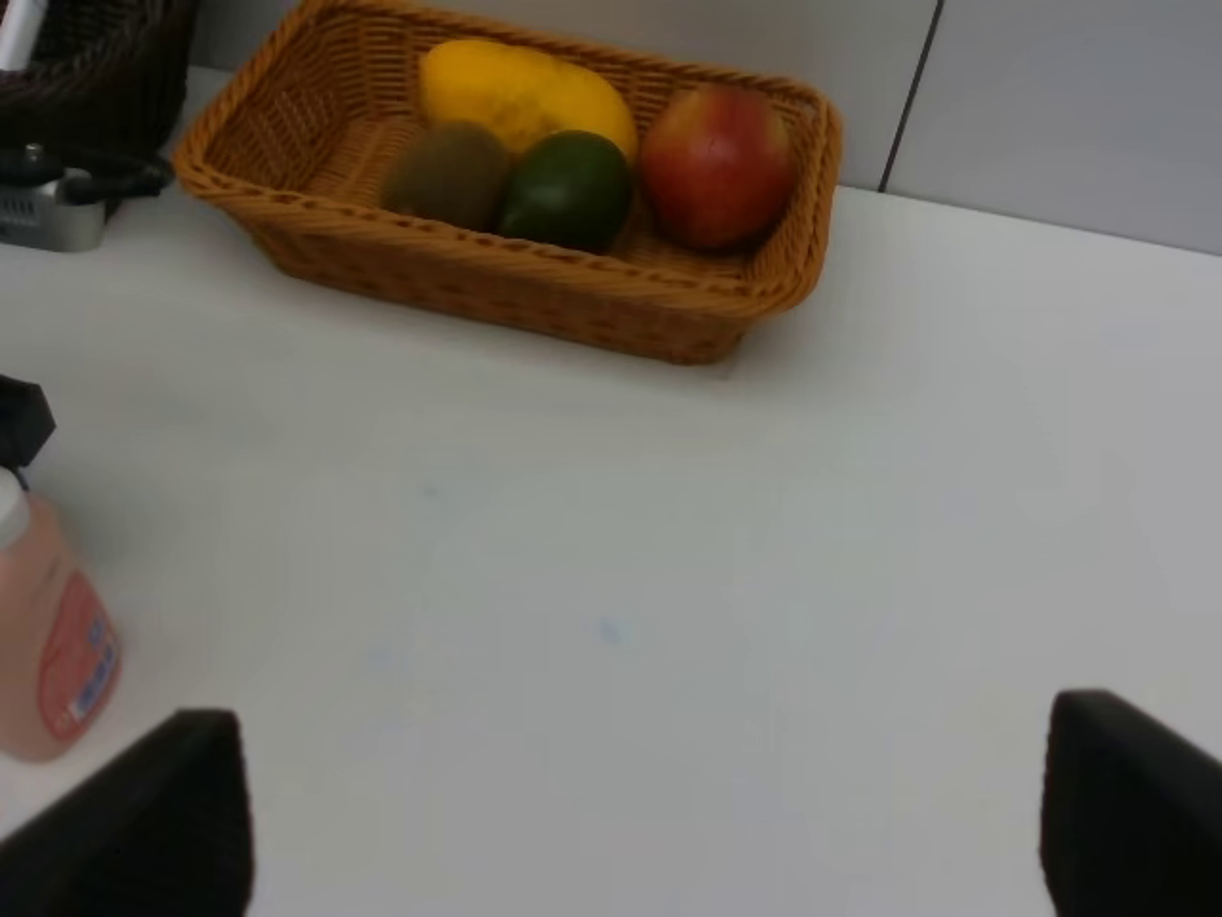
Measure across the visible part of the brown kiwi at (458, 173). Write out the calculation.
True span ≈ 5.1 cm
Edges: (398, 159), (502, 183)
Span in the image = √((502 − 398)² + (183 − 159)²) = 107 px
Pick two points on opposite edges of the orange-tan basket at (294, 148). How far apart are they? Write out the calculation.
True span ≈ 30.1 cm
Edges: (204, 112), (827, 240)
Span in the image = √((827 − 204)² + (240 − 112)²) = 636 px
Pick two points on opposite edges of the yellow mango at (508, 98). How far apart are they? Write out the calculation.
True span ≈ 11.5 cm
Edges: (421, 82), (633, 122)
Span in the image = √((633 − 421)² + (122 − 82)²) = 216 px
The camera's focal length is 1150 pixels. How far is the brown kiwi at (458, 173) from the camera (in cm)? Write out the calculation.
Distance from the camera = focal length × true span / span in the image = 1150 × 5.1 / 107 = 54.8 cm
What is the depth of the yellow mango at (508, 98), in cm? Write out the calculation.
Distance from the camera = focal length × true span / span in the image = 1150 × 11.5 / 216 = 61.2 cm
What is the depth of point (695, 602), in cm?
46.7
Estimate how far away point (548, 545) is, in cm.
47.9
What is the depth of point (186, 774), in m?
0.10
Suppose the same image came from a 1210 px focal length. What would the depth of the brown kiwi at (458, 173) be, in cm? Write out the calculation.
Distance from the camera = focal length × true span / span in the image = 1210 × 5.1 / 107 = 57.7 cm
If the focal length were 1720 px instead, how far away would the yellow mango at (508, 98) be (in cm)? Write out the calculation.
Distance from the camera = focal length × true span / span in the image = 1720 × 11.5 / 216 = 91.6 cm
